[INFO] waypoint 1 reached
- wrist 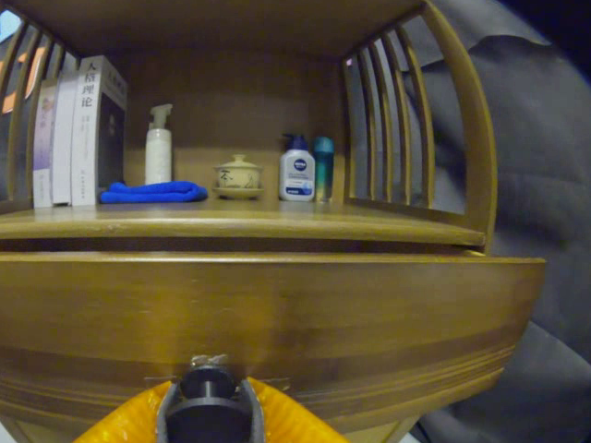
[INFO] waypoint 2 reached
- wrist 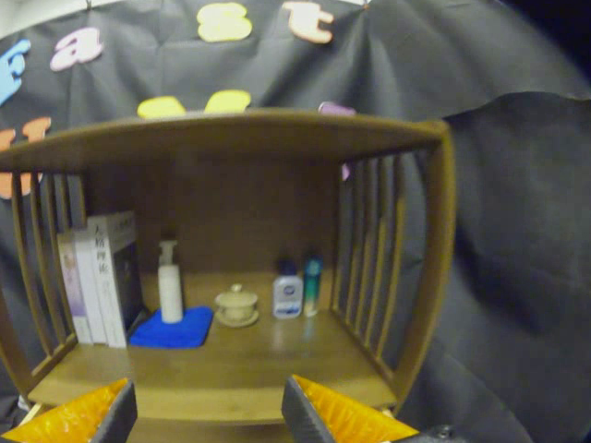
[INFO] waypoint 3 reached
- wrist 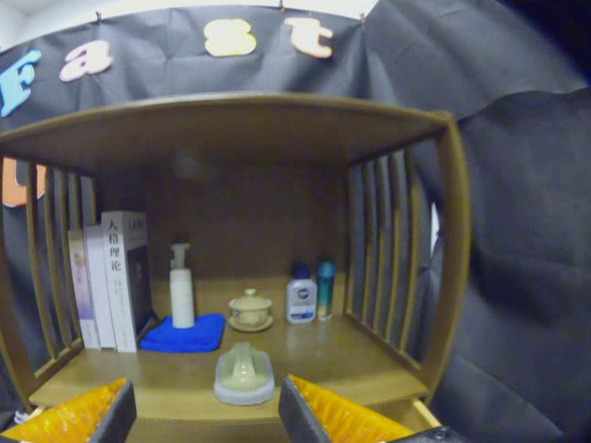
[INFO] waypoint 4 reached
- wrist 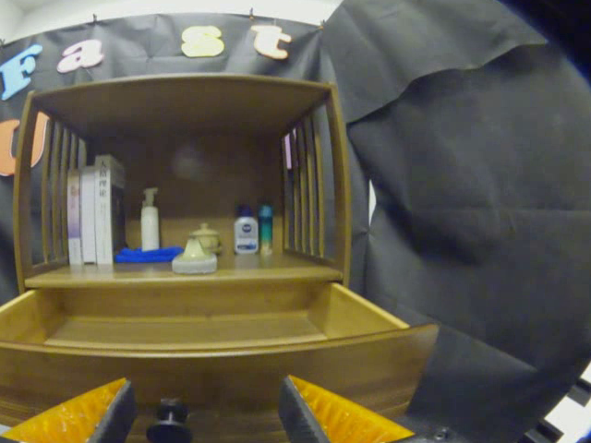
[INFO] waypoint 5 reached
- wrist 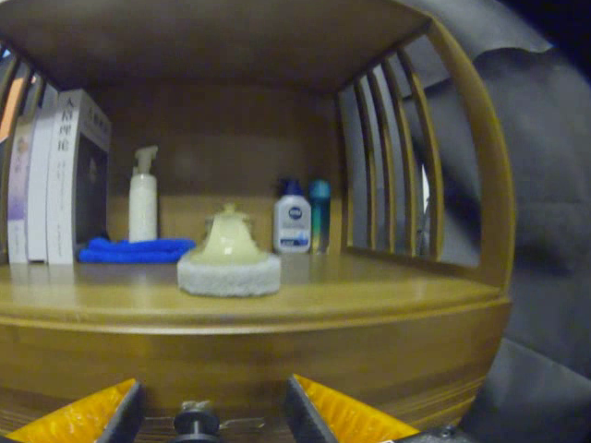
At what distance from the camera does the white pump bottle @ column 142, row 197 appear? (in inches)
17.7

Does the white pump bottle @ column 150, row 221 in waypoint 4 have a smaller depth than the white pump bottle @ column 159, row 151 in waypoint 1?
No.

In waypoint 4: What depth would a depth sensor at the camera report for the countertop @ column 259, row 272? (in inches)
19.1

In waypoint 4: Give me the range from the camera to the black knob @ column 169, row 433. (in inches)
5.6

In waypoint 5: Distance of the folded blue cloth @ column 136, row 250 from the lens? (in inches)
13.6

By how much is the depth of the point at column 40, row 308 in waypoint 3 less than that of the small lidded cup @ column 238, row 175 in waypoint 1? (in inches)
6.8

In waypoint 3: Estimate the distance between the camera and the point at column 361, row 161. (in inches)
21.8

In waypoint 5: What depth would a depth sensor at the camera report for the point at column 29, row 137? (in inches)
10.9

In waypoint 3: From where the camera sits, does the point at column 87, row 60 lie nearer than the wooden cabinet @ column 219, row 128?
No.

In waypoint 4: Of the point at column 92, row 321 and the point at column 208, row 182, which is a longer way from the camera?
point at column 208, row 182

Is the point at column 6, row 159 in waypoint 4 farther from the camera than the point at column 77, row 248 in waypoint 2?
Yes.

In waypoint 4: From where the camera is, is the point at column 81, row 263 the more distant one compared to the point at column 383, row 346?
Yes.

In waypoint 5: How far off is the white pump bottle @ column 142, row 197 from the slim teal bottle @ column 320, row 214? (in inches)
13.0

